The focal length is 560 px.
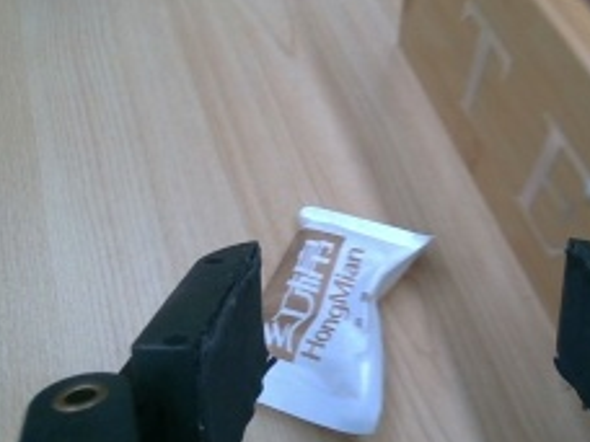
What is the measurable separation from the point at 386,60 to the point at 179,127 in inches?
3.55

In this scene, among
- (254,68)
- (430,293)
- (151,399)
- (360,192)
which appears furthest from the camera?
(254,68)

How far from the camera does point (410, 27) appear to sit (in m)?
0.23

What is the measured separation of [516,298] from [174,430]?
0.434 feet

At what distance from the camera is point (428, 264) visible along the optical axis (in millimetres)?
181

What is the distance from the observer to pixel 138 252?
0.19 meters

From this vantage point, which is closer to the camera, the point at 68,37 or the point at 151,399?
the point at 151,399

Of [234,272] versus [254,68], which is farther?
[254,68]

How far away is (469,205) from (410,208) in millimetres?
21

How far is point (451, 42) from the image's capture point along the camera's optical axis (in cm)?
19.4

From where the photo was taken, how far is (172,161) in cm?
21.2

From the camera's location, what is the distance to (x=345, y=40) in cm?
24.6

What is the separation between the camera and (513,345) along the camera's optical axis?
0.534 feet

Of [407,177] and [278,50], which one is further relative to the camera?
[278,50]

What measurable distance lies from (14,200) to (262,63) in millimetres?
107

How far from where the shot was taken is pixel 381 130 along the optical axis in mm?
216

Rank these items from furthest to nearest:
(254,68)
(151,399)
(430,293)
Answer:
(254,68)
(430,293)
(151,399)

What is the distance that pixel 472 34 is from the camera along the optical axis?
0.581 ft

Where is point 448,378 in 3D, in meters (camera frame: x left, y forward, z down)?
(-0.045, 0.159, 0.046)

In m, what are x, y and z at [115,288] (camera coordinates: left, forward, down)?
(0.056, 0.184, 0.021)

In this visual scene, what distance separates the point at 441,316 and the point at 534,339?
1.15 inches

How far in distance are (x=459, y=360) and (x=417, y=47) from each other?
0.420ft

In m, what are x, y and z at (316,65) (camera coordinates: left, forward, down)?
(-0.010, 0.238, -0.065)
